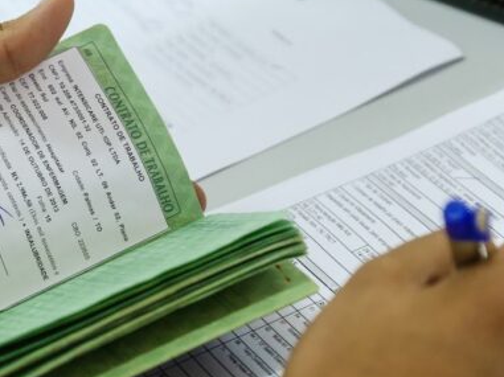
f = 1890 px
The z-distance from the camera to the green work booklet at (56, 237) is 86.5 centimeters.
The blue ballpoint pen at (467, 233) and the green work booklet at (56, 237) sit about 20.9 centimeters from each other.
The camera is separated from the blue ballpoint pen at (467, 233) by 74.0 centimeters.
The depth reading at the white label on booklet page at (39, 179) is 86.6 centimeters.
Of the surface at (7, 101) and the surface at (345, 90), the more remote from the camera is the surface at (345, 90).
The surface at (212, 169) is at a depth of 100.6 centimeters.
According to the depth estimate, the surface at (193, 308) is 83.9 centimeters from the camera.
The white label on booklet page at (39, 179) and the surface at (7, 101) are 4.4 centimeters apart.
